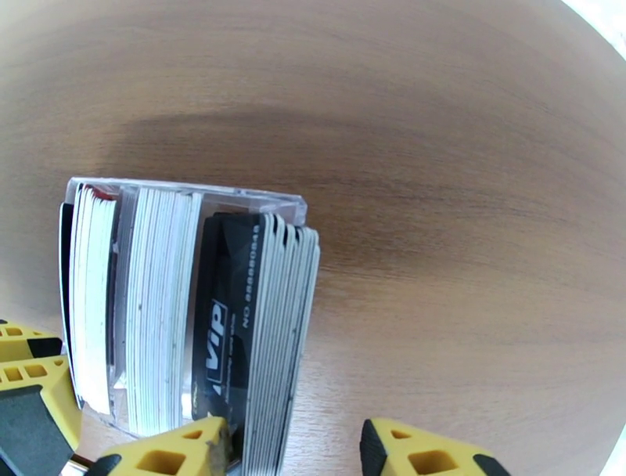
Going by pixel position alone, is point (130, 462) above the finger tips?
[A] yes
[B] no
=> [B] no
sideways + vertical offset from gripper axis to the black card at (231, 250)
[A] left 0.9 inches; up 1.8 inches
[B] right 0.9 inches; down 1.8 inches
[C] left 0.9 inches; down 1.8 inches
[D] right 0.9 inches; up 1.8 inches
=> [A] left 0.9 inches; up 1.8 inches
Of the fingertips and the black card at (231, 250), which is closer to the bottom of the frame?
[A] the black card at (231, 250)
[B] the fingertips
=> [B] the fingertips
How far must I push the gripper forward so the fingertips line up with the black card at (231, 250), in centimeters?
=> 2.5 centimeters.
